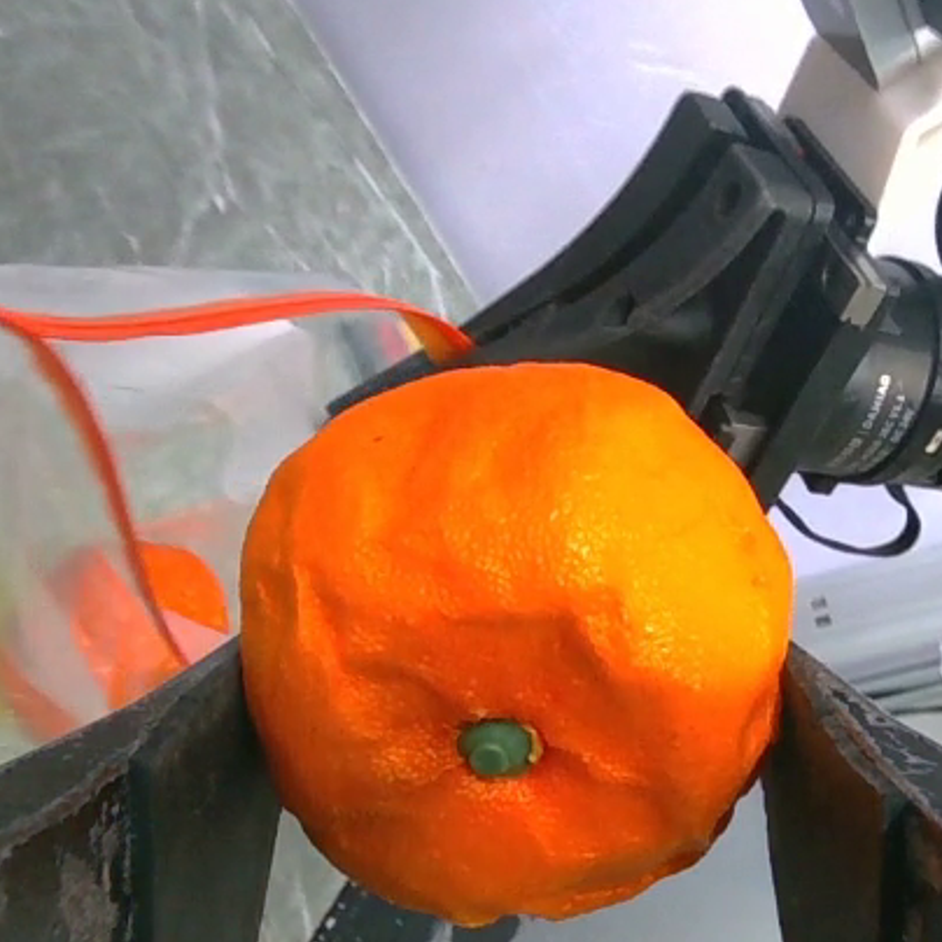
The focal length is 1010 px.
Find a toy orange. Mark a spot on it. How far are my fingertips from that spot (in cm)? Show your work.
Where the fingertips would meet: pixel (529, 647), depth ≈ 14.9 cm
Toy orange: pixel (516, 572), depth ≈ 10.1 cm
Forward = object depth - fingertip depth = 10.1 - 14.9 = -4.8 cm
Right of the fingertips ≈ 0.1 cm
Down from the fingertips ≈ -1.3 cm
Distance = sqrt(forward^2 + right^2 + down^2) = sqrt((-4.8)^2 + 0.1^2 + (-1.3)^2) = 5.0 cm
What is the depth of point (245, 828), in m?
0.115
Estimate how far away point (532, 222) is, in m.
0.809
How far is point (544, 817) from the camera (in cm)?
11.0
